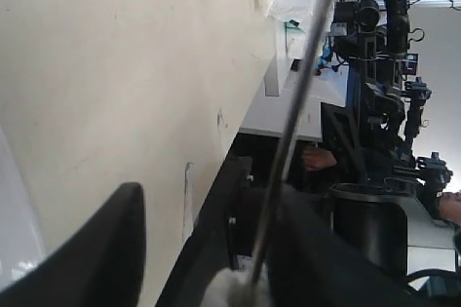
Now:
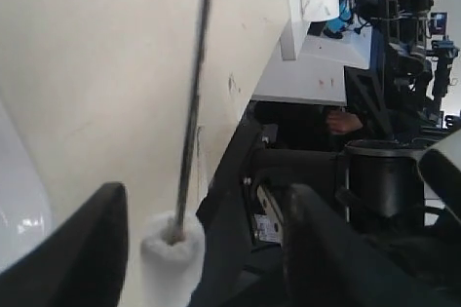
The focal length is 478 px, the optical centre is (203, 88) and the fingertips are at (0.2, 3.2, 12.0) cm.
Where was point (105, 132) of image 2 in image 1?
[100, 167]
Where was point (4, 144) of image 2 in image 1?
[4, 181]
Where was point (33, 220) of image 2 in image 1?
[27, 262]
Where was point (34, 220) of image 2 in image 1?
[28, 263]
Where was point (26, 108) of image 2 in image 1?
[28, 142]
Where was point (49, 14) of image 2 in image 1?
[56, 47]
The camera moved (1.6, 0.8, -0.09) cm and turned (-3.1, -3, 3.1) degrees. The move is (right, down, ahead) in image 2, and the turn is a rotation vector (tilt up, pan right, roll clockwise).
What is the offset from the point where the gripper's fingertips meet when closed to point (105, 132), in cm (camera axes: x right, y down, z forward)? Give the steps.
Match in image 1: (100, 167)
Lens distortion: small
Corrected for the turn = (100, 167) rotated by (3.1, 3, -3.1) degrees = (130, 145)
Parallax in x = 130 - 105 = 25 px
Pixels from centre = 130 - 203 = -73 px
Depth = (focal length × move right - pixels from centre × move ahead) / parallax = (478 × 1.6 - (-73) × (-0.09)) / 25 = (764.8 - 6.57) / 25 = 758.23 / 25 = 30.3 cm
Right of the camera = (x - centre x) × depth / focal length = (105 - 203) × 30.3 / 478 = -6.2 cm
Down from the camera = (y - centre y) × depth / focal length = (132 - 88) × 30.3 / 478 = 2.8 cm
From the fingertips = (right, down, depth) - fingertips = (-6.2, 2.8, 30.3) - (0.2, 3.2, 12.0) = (-6.4, -0.4, 18.3) cm
Is that point where the fingertips would close? no
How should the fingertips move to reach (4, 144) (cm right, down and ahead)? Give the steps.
Match in image 1: (4, 181)
Lens distortion: small
Corrected for the turn = (4, 181) rotated by (3.1, 3, -3.1) degrees = (39, 162)
Parallax in x = 39 - 4 = 35 px
Pixels from centre = 39 - 203 = -164 px
Depth = (focal length × move right - pixels from centre × move ahead) / parallax = (478 × 1.6 - (-164) × (-0.09)) / 35 = (764.8 - 14.76) / 35 = 750.04 / 35 = 21.4 cm
Right of the camera = (x - centre x) × depth / focal length = (4 - 203) × 21.4 / 478 = -8.9 cm
Down from the camera = (y - centre y) × depth / focal length = (144 - 88) × 21.4 / 478 = 2.5 cm
From the fingertips = (right, down, depth) - fingertips = (-8.9, 2.5, 21.4) - (0.2, 3.2, 12.0) = (-9.1, -0.7, 9.4) cm
Is that point where the fingertips would close? no
